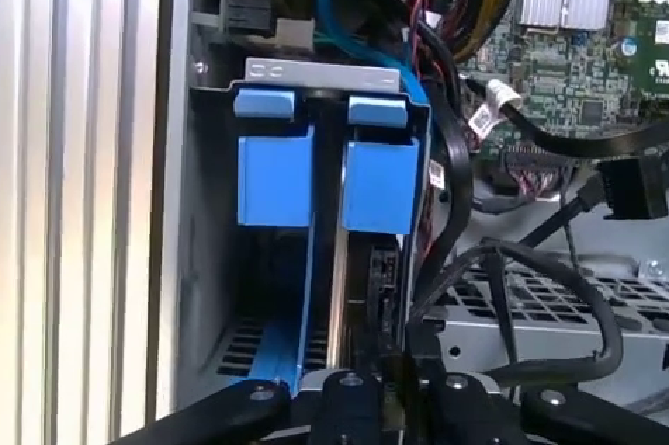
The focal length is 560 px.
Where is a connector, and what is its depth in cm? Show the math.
Position in the image: (633, 180)
Edges: (628, 157), (637, 220)
Span in pixels = √((637 − 628)² + (220 − 157)²) = 64 px
Actual span ≈ 1.4 cm
Depth = focal length × actual span ÷ span in pixels = 560 × 1.4 ÷ 64 = 12.2 cm
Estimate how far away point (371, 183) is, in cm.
16.1
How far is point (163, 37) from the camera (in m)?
0.14
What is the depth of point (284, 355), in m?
0.23
